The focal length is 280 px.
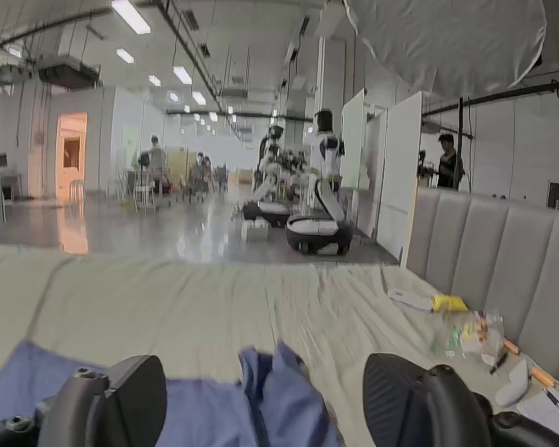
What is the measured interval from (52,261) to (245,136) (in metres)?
6.739

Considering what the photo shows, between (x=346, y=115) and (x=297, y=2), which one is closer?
(x=346, y=115)

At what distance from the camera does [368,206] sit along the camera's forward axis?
395.8 cm

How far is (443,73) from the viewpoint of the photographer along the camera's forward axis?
3.113ft

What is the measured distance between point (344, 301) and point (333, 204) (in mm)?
2329

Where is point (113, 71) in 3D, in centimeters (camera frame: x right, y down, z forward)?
(-438.8, -417.5, 586.3)

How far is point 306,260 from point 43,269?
2.334 meters

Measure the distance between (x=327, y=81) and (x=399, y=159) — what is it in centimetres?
370.3

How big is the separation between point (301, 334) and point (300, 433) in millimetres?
278

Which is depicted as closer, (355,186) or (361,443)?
(361,443)

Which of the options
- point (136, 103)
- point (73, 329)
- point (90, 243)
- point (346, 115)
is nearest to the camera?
point (73, 329)

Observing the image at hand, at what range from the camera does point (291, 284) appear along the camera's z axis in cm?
89.3

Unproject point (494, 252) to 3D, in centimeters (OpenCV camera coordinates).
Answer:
(60.4, 7.3, 62.6)

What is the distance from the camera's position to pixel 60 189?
18.494 feet

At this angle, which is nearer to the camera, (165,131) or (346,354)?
(346,354)

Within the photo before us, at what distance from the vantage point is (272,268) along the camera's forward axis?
103.6 cm

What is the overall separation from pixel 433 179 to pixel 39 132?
28.908 feet

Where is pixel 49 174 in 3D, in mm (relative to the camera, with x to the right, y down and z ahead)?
(-5943, -1378, 5495)

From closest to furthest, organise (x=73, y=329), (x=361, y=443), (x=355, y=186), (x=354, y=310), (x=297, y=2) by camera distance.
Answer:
(x=361, y=443) → (x=73, y=329) → (x=354, y=310) → (x=355, y=186) → (x=297, y=2)

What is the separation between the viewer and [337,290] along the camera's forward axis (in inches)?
34.11

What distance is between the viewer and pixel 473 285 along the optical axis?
0.702 meters

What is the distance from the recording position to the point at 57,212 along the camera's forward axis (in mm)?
4382

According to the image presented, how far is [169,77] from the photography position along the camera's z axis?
6.595 meters
